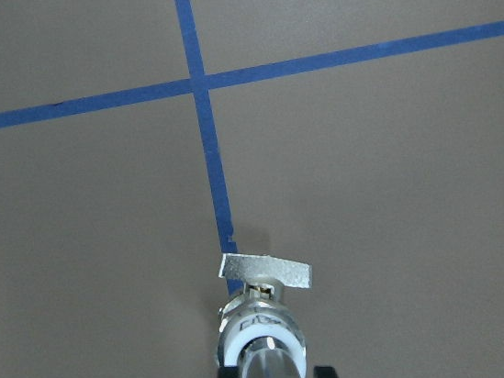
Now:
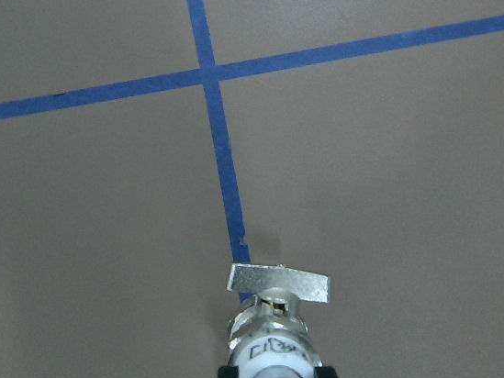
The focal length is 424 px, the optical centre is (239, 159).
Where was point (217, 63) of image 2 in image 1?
[206, 73]
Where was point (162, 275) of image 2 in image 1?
[156, 272]
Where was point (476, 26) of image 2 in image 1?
[447, 36]
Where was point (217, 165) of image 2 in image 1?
[207, 168]
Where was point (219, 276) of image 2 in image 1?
[210, 269]
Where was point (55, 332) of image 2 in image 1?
[57, 326]
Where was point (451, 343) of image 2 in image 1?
[425, 331]
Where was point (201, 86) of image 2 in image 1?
[192, 95]
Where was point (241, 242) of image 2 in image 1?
[230, 240]
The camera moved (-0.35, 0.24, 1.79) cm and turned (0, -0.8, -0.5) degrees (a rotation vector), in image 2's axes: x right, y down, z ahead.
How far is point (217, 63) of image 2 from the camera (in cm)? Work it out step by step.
Same point in image 1: (206, 73)
Lens distortion: small
Corrected for the turn = (206, 73) rotated by (0, 0.8, 0.5) degrees = (213, 73)
Disparity in y = 73 - 63 = 10 px
Pixels from centre = 73 - 159 = -86 px
Depth = (focal length × move down - pixels from centre × move ahead) / disparity = (424 × 0.24 - (-86) × 1.79) / 10 = (101.76 - (-153.94)) / 10 = 255.7 / 10 = 25.6 cm
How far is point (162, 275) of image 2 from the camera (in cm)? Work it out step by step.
Same point in image 1: (156, 272)
Lens distortion: small
Corrected for the turn = (156, 272) rotated by (0, 0.8, 0.5) degrees = (161, 271)
Disparity in y = 271 - 275 = -4 px, too small to triangulate
Depth by eye ≈ 24.6 cm
